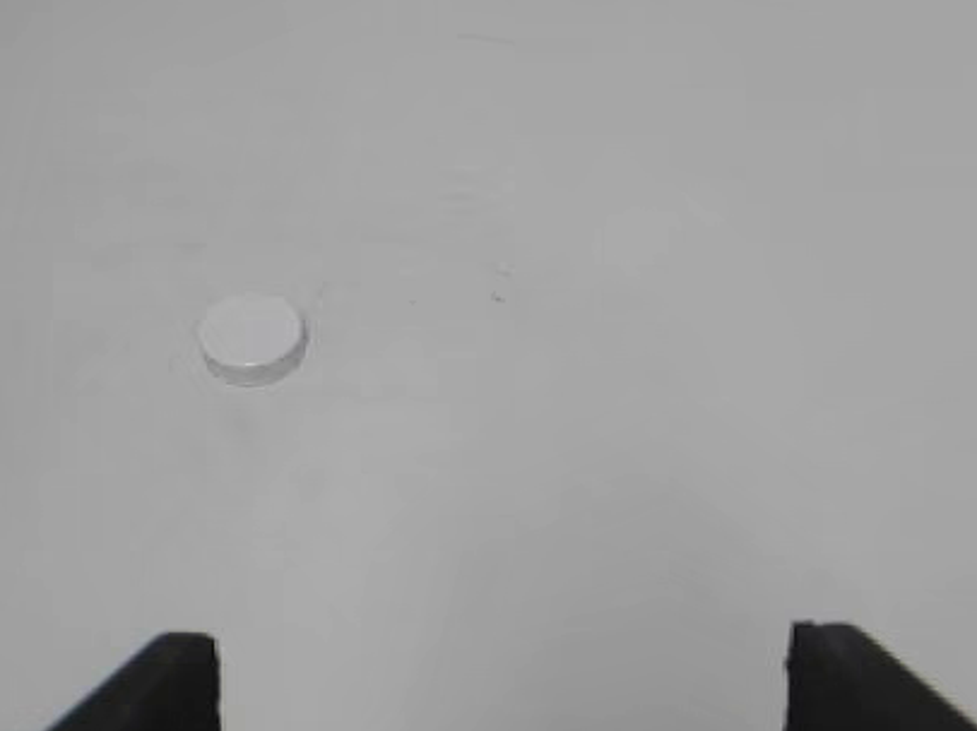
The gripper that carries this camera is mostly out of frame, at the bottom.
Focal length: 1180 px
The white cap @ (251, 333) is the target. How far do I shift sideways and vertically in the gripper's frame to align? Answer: left 0.091 meters, down 0.064 meters
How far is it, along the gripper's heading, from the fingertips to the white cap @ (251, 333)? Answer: roughly 0.328 meters
